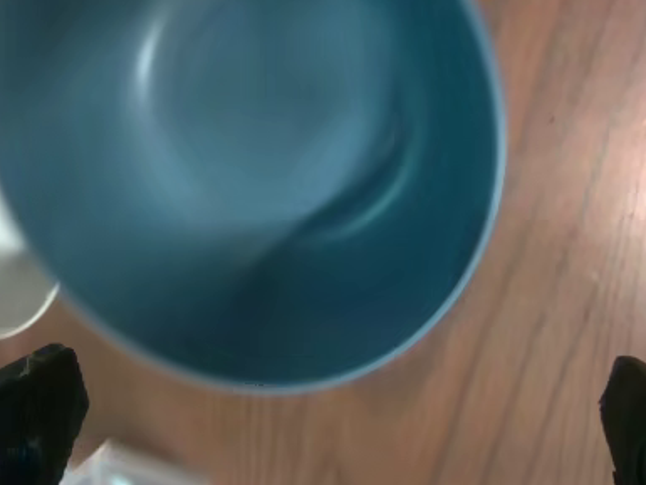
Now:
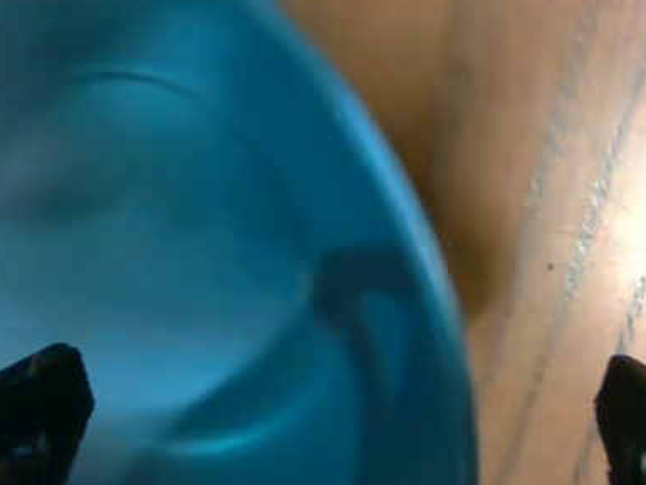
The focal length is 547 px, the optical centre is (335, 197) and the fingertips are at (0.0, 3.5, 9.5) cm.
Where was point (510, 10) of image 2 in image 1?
out of view
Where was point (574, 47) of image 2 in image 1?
out of view
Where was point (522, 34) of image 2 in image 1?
out of view
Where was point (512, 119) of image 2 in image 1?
[532, 25]
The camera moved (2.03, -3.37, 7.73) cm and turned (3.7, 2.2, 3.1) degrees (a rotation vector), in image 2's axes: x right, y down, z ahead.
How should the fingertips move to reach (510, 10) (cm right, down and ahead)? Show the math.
In image 1: out of view, so can't triangulate
Depth by eye ≈ 10.6 cm
Right of the camera = (x − centre x) × depth / focal length = (510 − 335) × 10.6 / 547 = 3.4 cm
Down from the camera = (y − centre y) × depth / focal length = (10 − 197) × 10.6 / 547 = -3.6 cm
From the fingertips = (right, down, depth) − fingertips = (3.4, -3.6, 10.6) − (0.0, 3.5, 9.5) = (3.4, -7.1, 1.1) cm
If I closed now, would that point be between the fingertips? no
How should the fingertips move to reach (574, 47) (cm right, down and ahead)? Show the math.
In image 1: out of view, so can't triangulate
Depth by eye ≈ 10.6 cm
Right of the camera = (x − centre x) × depth / focal length = (574 − 335) × 10.6 / 547 = 4.6 cm
Down from the camera = (y − centre y) × depth / focal length = (47 − 197) × 10.6 / 547 = -2.9 cm
From the fingertips = (right, down, depth) − fingertips = (4.6, -2.9, 10.6) − (0.0, 3.5, 9.5) = (4.6, -6.4, 1.1) cm
If I closed now, would that point be between the fingertips? no
